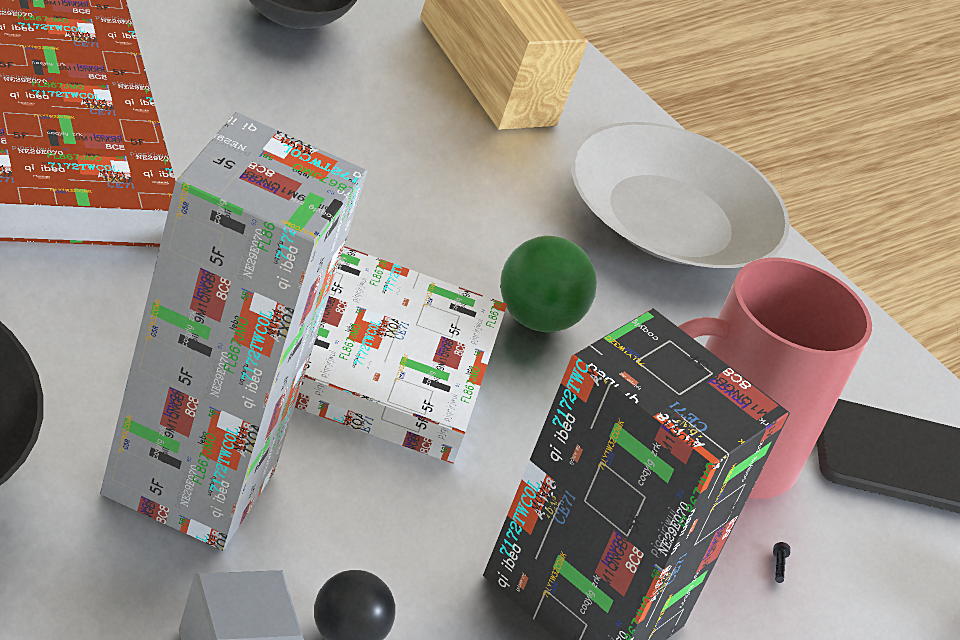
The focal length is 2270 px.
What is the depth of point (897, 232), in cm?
289.3
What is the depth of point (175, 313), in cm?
106.1
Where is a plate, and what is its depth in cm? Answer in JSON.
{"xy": [679, 195], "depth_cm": 148.3}
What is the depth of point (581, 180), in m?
1.437
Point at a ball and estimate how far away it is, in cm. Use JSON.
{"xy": [354, 607], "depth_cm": 108.5}
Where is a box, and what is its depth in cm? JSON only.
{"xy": [633, 485], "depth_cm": 108.2}
